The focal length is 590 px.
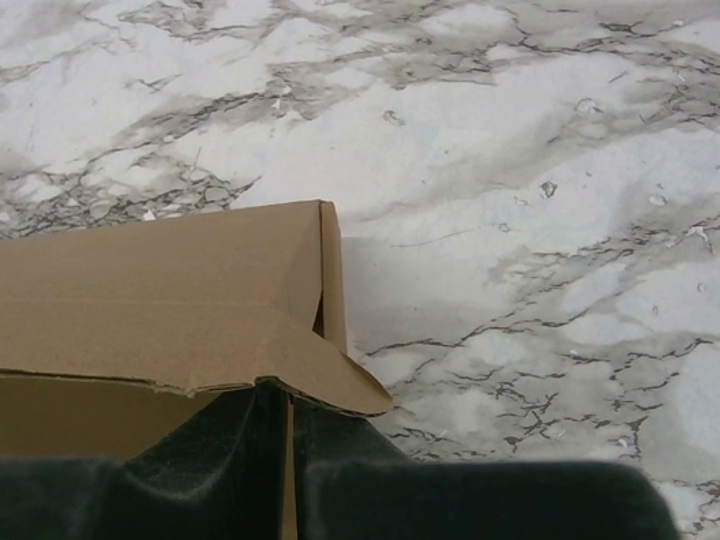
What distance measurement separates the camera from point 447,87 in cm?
28.7

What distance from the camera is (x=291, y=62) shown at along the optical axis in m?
0.311

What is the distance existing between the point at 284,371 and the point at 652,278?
0.590 ft

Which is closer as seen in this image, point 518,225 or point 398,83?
point 518,225

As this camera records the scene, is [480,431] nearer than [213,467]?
No

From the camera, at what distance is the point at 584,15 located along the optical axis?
0.291 m

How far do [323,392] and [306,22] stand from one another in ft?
0.873

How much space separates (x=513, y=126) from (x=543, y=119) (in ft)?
0.043

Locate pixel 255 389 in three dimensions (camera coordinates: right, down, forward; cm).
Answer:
(-1.9, 2.2, 10.7)

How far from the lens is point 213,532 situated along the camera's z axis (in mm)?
54

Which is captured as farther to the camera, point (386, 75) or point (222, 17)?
point (222, 17)

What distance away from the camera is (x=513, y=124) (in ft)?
0.894

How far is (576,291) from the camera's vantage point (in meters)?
0.236

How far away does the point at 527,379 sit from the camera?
0.225m

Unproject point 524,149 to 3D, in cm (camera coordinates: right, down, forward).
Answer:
(7.1, -5.2, 26.6)

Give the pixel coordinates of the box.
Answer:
[44, 308]

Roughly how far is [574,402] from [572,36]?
173mm

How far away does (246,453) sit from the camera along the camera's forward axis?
0.083 m
